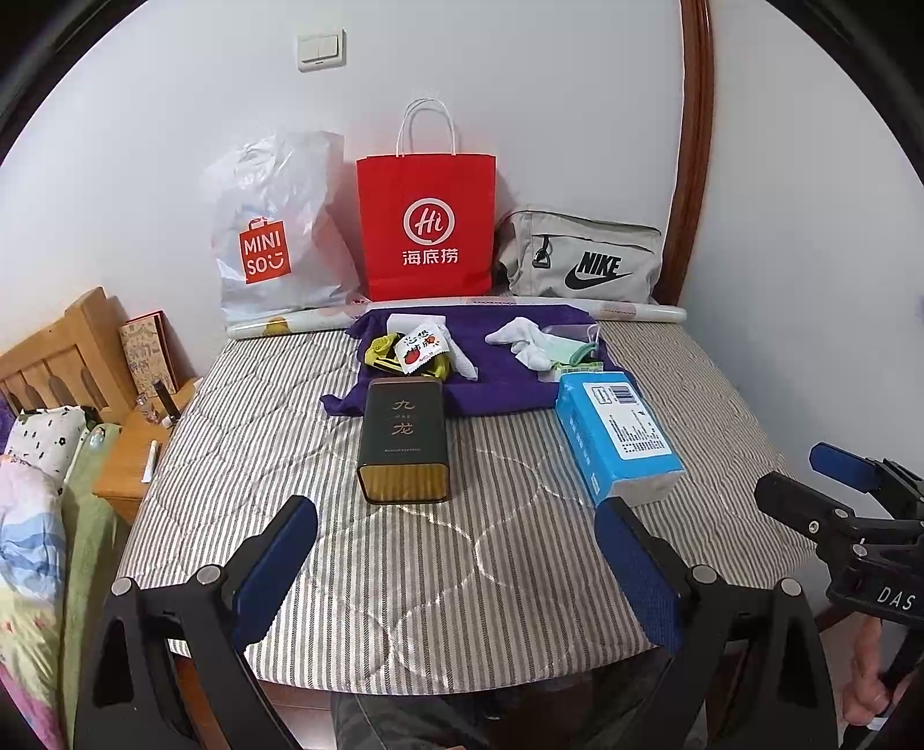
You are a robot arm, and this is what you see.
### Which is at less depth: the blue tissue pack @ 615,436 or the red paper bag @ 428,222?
the blue tissue pack

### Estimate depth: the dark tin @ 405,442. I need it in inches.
12.1 in.

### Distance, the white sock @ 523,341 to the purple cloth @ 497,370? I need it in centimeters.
5.3 cm or so.

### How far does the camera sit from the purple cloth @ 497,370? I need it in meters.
0.484 m from the camera.

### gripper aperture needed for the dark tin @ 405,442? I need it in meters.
The dark tin @ 405,442: about 0.078 m.

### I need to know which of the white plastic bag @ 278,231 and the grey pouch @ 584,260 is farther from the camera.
The grey pouch, it's more distant.

